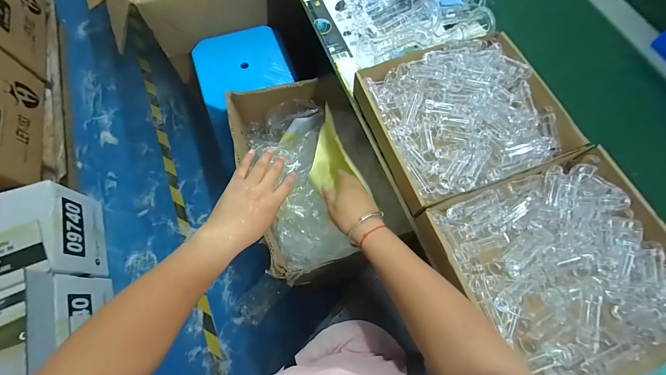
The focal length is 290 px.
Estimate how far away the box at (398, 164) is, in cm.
50.9
